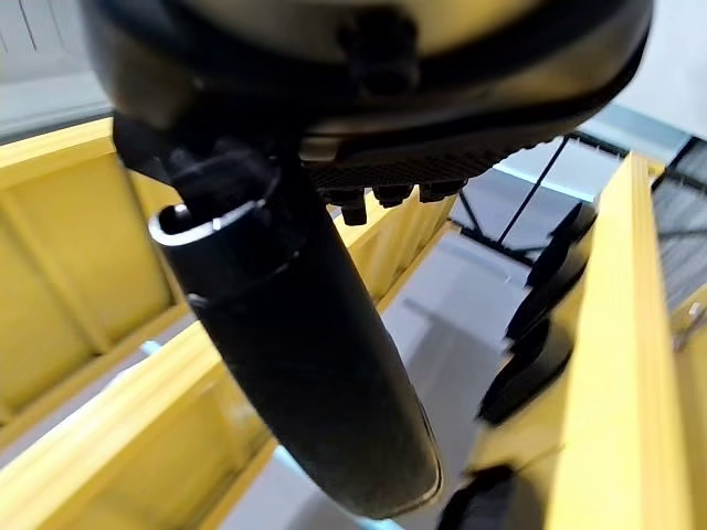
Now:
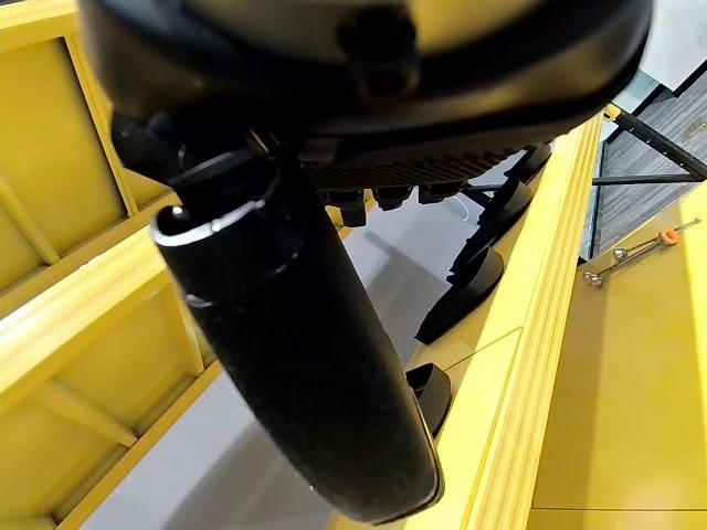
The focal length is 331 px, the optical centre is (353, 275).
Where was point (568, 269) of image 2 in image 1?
[658, 341]
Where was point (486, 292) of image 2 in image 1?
[560, 365]
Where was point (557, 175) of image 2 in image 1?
[612, 233]
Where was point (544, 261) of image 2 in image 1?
[626, 331]
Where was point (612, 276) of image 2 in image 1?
[694, 336]
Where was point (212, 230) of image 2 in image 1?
on the gripper
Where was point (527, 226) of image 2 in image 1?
[591, 291]
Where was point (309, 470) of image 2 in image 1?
on the gripper
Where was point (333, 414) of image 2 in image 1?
on the gripper
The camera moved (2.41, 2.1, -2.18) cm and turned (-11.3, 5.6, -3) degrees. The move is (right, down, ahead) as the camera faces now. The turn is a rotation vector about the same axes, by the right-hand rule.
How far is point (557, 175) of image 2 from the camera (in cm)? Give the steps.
Same point in image 1: (612, 233)
Lens distortion: small
With the camera's turn undone = (612, 233) rotated by (11.3, -5.6, 3) degrees = (576, 182)
Parallax in x = 576 − 557 = 19 px
Pixels from centre = 576 − 353 = 223 px
Depth = (focal length × move right − pixels from centre × move ahead) ÷ parallax = (331 × 2.41 − 223 × (-2.18)) ÷ 19 = (797.71 − (-486.14)) ÷ 19 = 1283.85 ÷ 19 = 67.6 cm
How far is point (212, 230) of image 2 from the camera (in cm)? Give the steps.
Same point in image 1: it moves with the camera, so can't triangulate
Depth ≈ 4.9 cm
